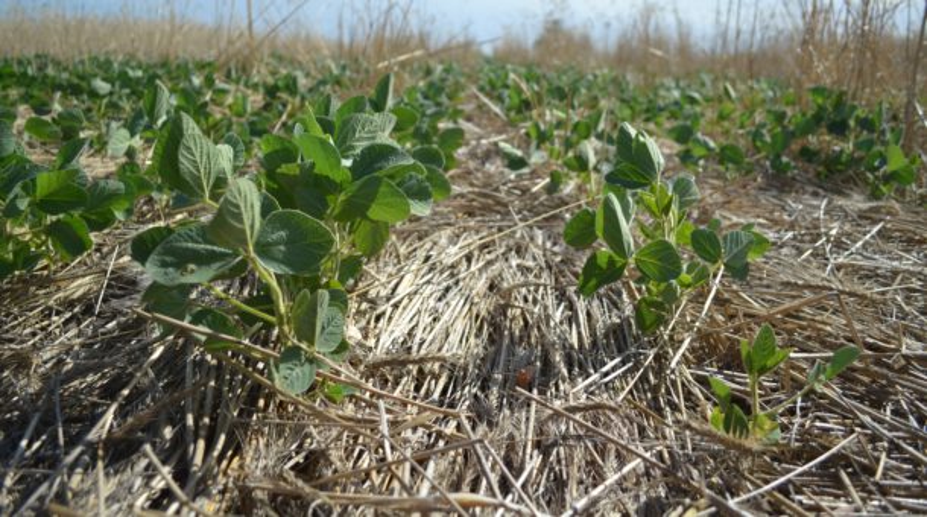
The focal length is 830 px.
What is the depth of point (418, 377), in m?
0.815
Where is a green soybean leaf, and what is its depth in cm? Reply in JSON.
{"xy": [189, 259], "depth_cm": 62.7}
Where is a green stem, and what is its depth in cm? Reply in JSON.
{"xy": [274, 297], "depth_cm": 68.0}
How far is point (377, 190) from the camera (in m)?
0.707
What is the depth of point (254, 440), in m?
0.692
